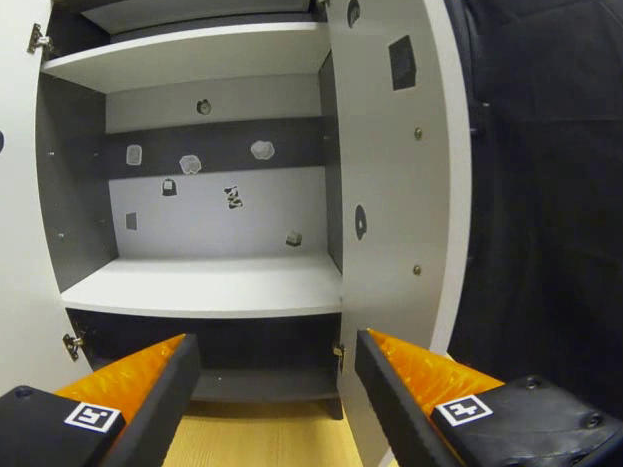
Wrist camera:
Prompt: Find the depth of the white shoe cabinet at column 210, row 287. Reply in plain English.
Response: 51.6 centimeters.

Prompt: Find the depth of the point at column 404, row 134. Reply in plain English.
Response: 19.9 centimeters.

Prompt: Find the depth of the point at column 481, row 250. Reply in plain English.
Response: 85.7 centimeters.

Prompt: Find the depth of the point at column 53, row 239. Reply in plain English.
Response: 41.3 centimeters.

